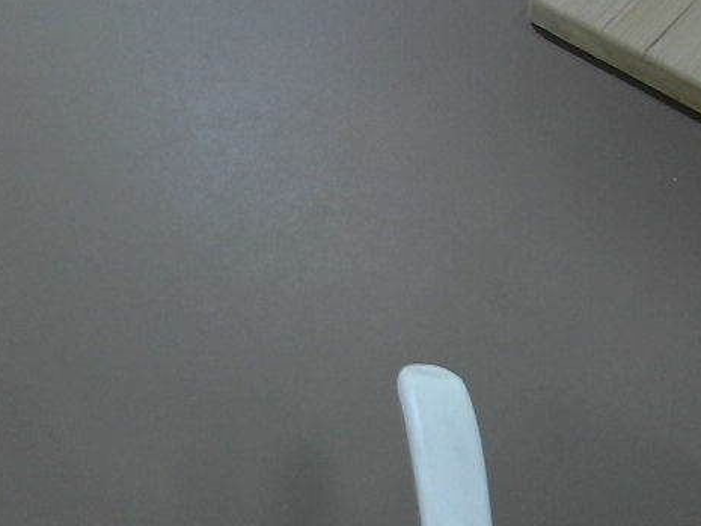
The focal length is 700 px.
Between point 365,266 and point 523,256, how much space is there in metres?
0.065

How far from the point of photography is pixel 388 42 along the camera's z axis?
0.345 metres

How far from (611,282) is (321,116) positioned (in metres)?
0.153

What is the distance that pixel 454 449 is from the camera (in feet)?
0.499

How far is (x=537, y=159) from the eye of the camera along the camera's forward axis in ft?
0.982

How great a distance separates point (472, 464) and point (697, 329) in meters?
0.148

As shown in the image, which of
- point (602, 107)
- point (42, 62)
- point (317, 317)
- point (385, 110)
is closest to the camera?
point (317, 317)

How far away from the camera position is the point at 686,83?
28.7 centimetres

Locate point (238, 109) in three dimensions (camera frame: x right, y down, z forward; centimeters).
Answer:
(-5.4, -7.5, 34.1)

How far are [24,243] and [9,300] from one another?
2.8cm

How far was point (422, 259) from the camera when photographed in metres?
0.287

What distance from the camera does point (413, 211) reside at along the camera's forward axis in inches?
11.76

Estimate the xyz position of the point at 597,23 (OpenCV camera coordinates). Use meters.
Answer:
(0.112, -0.109, 0.306)

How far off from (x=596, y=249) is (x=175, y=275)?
176 millimetres

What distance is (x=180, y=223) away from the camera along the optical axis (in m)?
0.316

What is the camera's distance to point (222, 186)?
0.322 metres

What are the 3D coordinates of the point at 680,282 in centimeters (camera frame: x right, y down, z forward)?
(12.8, 0.8, 26.3)

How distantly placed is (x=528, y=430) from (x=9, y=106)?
0.301 m

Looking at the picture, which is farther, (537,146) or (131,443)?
(537,146)

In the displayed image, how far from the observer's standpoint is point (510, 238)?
11.21 inches

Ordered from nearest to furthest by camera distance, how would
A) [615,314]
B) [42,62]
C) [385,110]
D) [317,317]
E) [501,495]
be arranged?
[501,495], [615,314], [317,317], [385,110], [42,62]

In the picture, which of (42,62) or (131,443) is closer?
(131,443)
